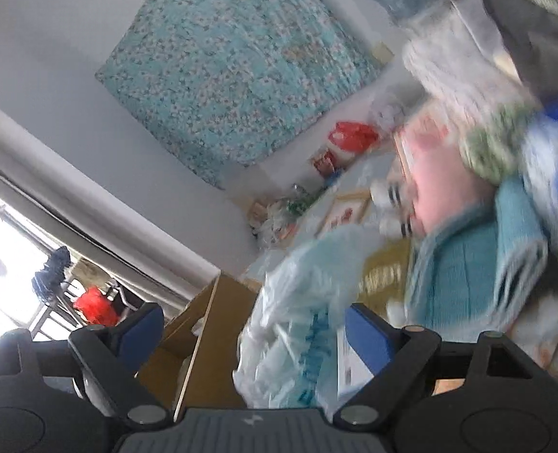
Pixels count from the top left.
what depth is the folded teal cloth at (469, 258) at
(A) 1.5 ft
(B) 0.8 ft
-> B
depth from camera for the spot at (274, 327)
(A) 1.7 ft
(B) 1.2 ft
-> B
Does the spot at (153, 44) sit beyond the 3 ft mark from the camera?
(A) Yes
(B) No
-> A
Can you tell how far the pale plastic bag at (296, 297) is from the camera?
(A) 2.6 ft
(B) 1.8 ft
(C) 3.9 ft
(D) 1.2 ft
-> D
